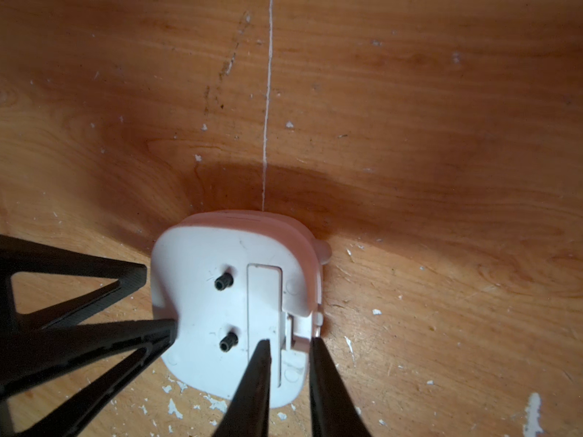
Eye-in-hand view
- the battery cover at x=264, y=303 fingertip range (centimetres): 3
